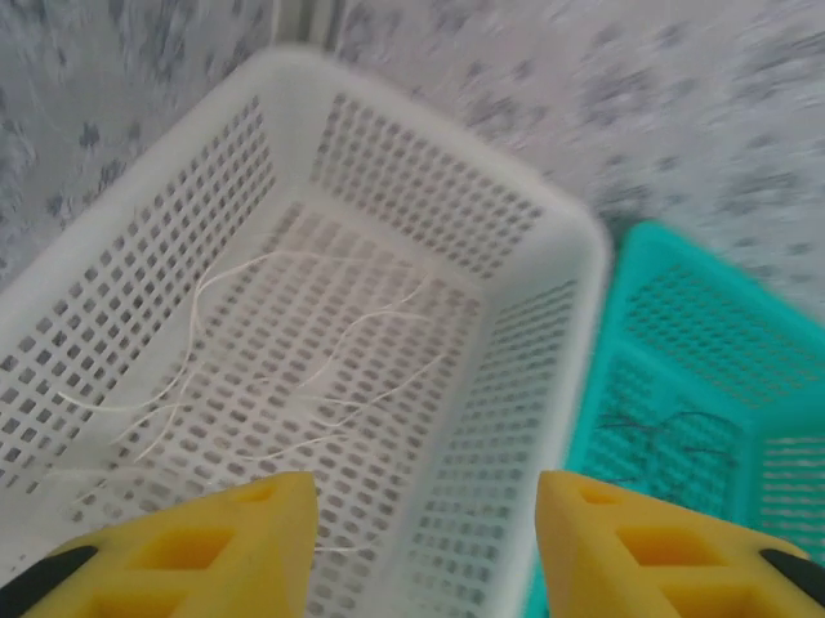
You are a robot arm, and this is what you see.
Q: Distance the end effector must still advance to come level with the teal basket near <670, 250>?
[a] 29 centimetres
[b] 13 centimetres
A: a
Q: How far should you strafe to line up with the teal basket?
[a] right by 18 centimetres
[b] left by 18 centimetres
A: a
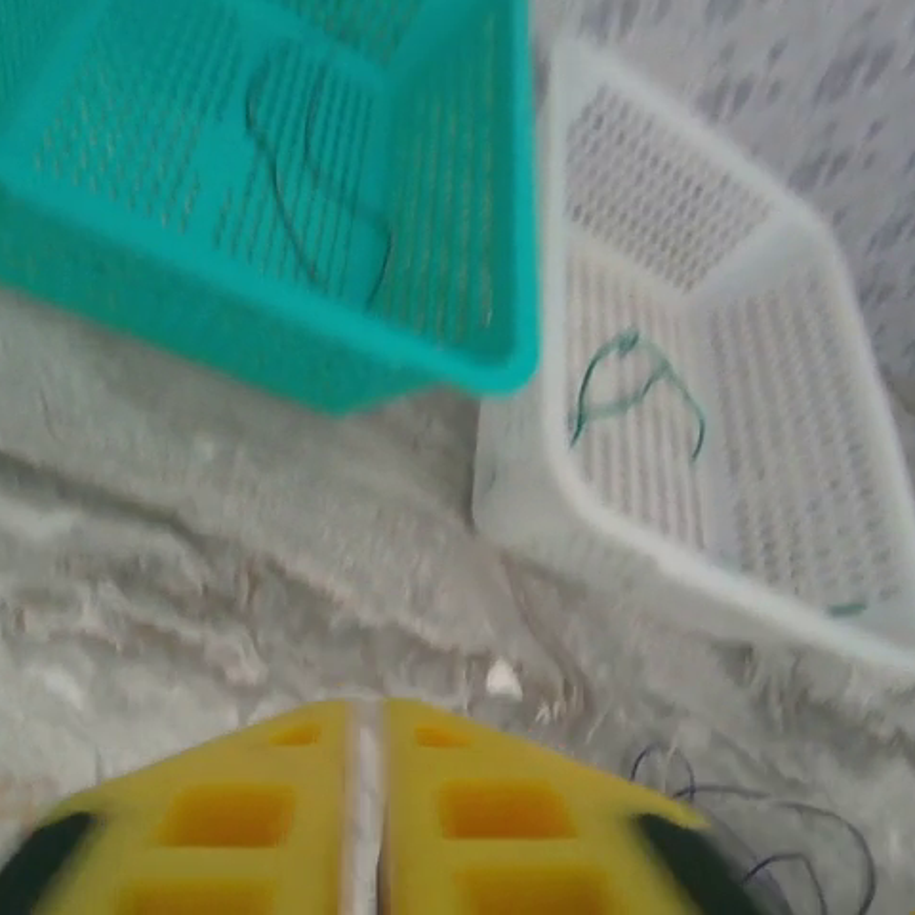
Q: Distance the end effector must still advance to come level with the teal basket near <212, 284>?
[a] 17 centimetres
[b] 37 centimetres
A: a
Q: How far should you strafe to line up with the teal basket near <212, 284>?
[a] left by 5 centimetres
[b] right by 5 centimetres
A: a
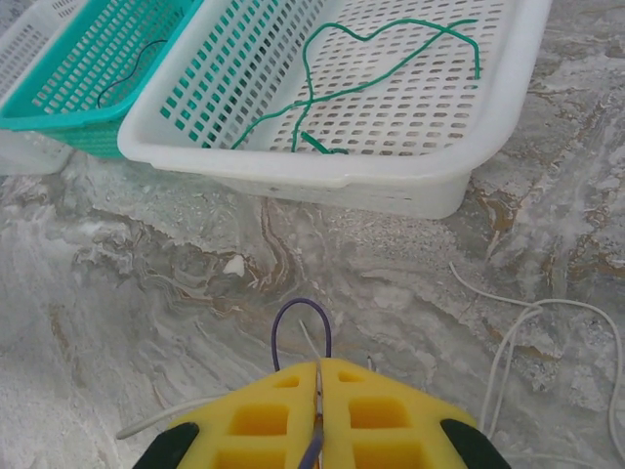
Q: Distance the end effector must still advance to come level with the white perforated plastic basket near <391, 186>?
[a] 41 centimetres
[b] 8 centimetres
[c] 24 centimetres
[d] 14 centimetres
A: b
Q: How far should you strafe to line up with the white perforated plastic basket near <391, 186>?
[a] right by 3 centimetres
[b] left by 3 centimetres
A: a
